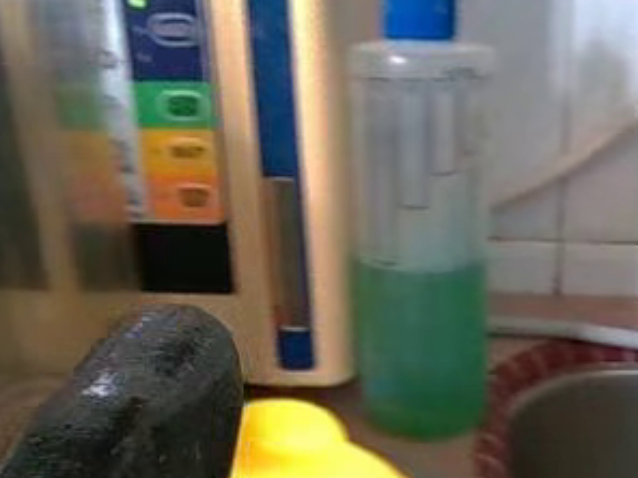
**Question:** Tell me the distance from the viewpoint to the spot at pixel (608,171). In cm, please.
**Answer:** 52.3 cm

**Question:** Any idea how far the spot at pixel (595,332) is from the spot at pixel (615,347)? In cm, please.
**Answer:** 1.5 cm

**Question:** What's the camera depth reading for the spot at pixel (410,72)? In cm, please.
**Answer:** 34.4 cm

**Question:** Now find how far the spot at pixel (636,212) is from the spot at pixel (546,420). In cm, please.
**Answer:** 16.1 cm

